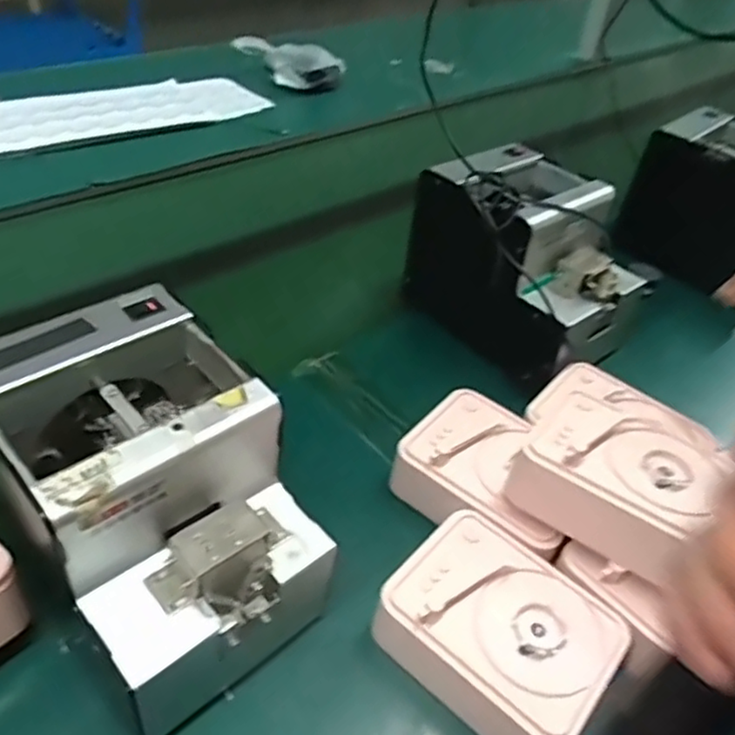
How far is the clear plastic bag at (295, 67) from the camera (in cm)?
115.8
